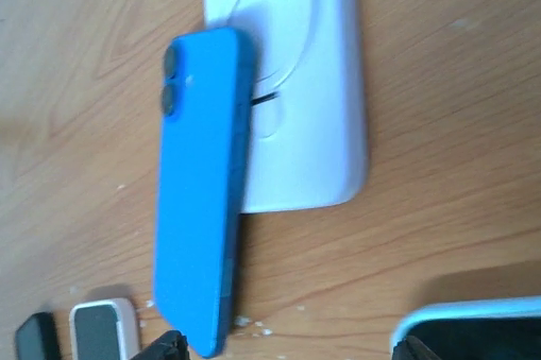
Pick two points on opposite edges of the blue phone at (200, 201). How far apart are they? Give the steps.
Actual size ~ 14.4 cm
Opposite edges: (191, 345), (212, 30)
Size in the image = sqrt((212 - 191)**2 + (345 - 30)**2) = 316 px
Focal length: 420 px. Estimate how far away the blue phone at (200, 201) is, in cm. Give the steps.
Depth = focal length * actual size / size in the image = 420 * 14.4 / 316 = 19.1 cm
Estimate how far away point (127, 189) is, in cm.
26.8
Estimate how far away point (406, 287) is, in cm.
14.3
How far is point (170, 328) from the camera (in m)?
0.238
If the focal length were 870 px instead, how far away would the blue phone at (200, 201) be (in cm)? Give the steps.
Depth = focal length * actual size / size in the image = 870 * 14.4 / 316 = 39.6 cm
